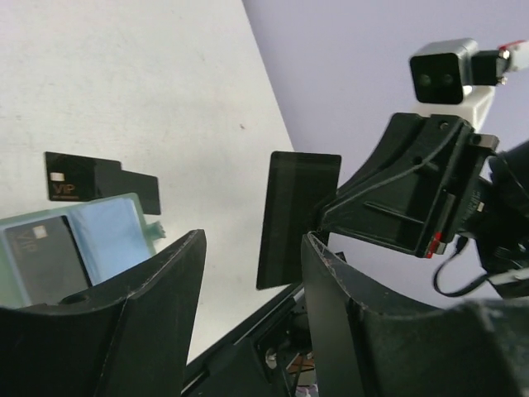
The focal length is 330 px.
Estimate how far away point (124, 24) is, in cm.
46.9
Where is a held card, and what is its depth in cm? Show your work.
Location: (295, 216)
Edge pixels: (291, 282), (306, 153)
Size in the image = √((306 - 291)² + (282 - 153)²) = 130 px
Real size ≈ 8.0 cm
Distance from the camera = focal length × real size / size in the image = 330 × 8.0 / 130 = 20.3 cm
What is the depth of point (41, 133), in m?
0.33
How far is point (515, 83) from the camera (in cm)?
57.6
